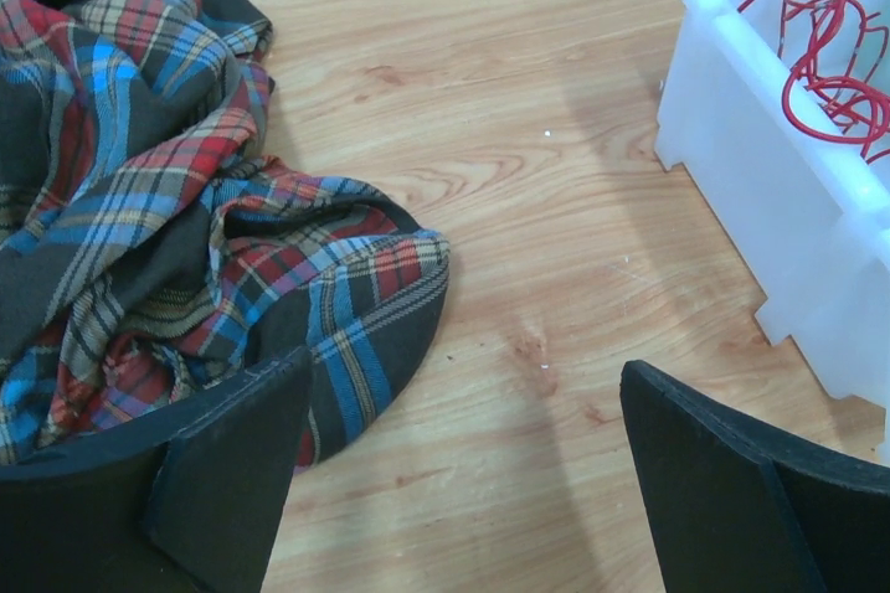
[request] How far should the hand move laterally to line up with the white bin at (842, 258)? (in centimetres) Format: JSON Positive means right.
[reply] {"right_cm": 10.7}
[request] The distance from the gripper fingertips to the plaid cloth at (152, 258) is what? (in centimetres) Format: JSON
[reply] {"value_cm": 11.9}
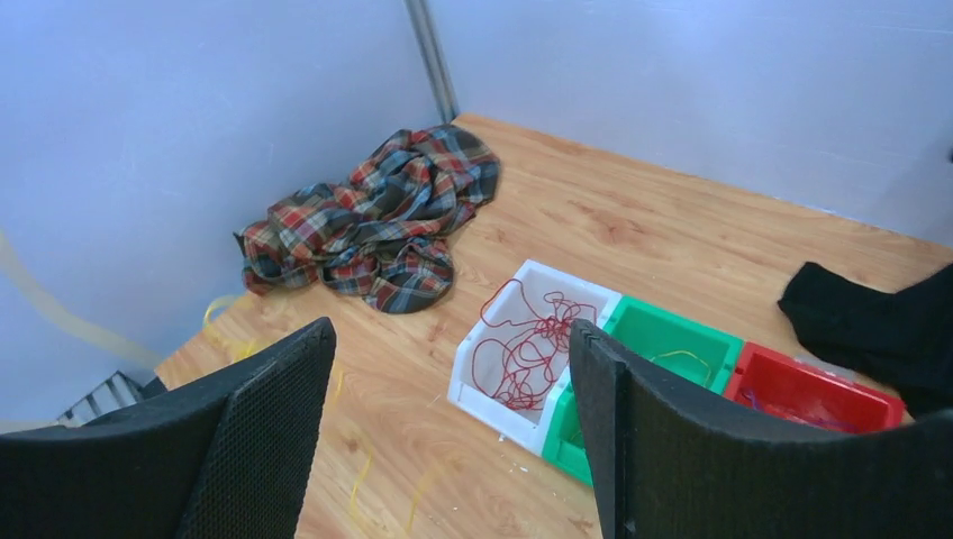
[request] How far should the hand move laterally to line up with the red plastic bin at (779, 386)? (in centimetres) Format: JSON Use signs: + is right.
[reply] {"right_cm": 29.3}
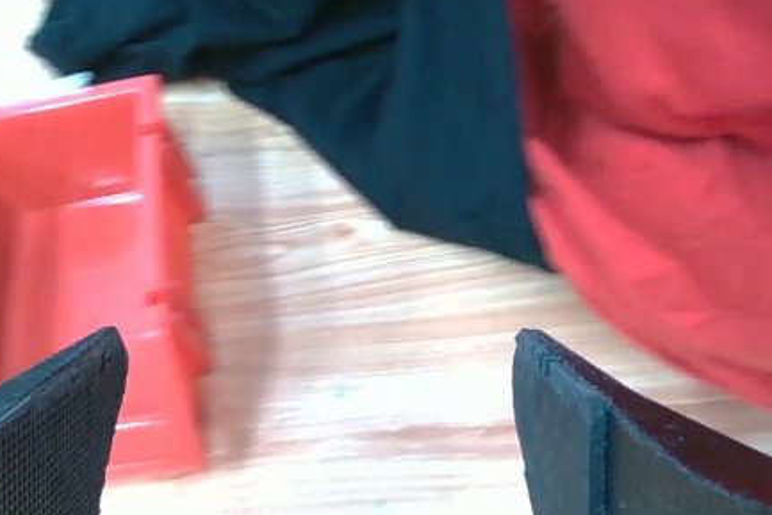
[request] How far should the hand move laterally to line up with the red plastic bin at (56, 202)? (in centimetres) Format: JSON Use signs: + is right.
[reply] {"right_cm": -16.1}
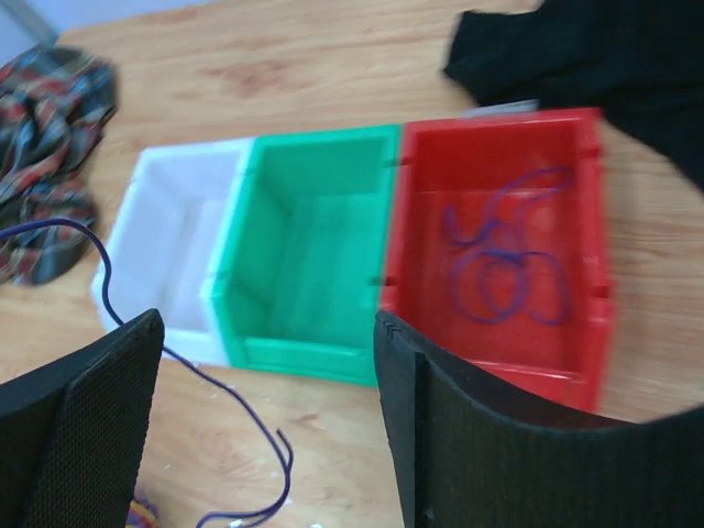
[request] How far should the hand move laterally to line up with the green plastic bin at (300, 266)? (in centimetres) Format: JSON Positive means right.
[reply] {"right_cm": 1.6}
